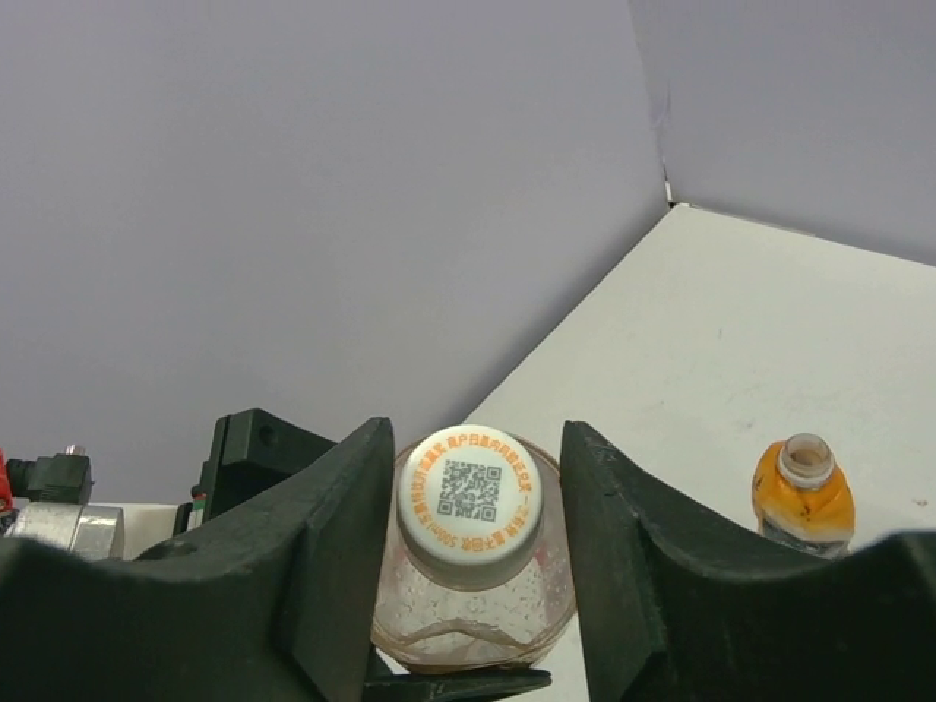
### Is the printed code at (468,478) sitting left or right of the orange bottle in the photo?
Left

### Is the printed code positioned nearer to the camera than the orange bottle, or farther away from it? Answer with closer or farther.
Closer

